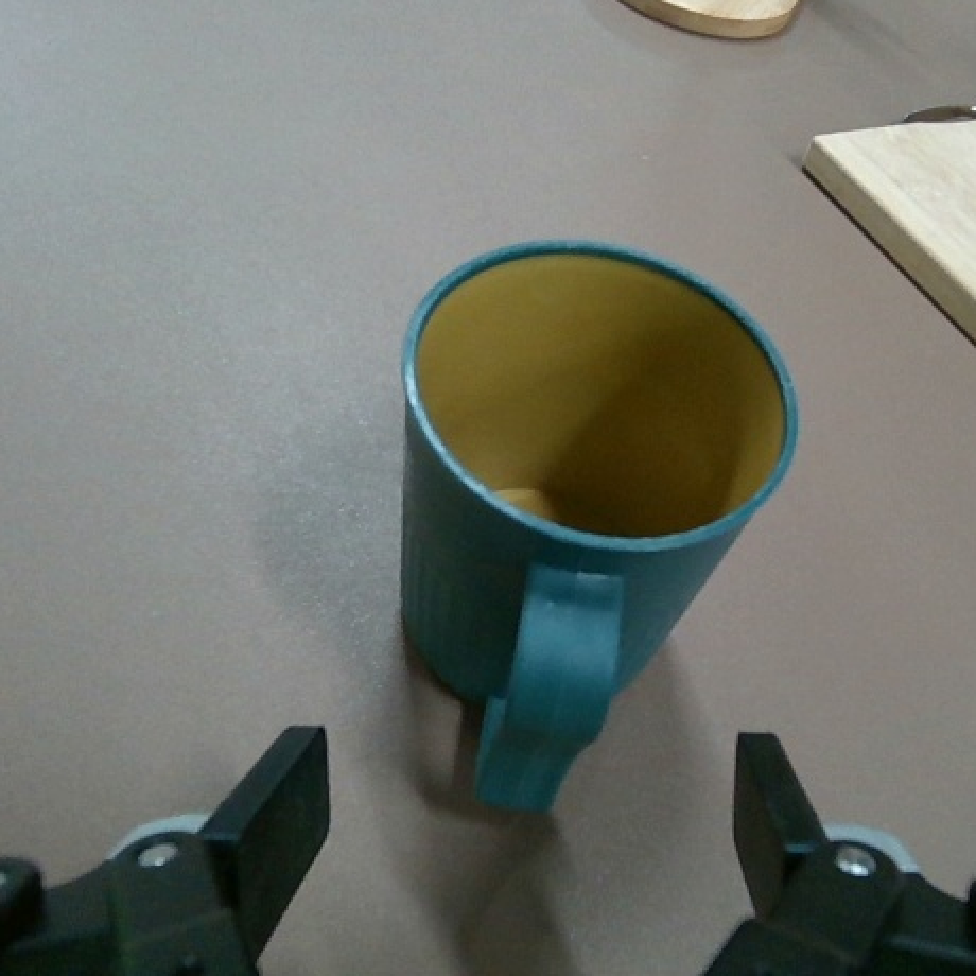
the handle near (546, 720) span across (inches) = 0.7
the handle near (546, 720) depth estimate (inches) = 5.6
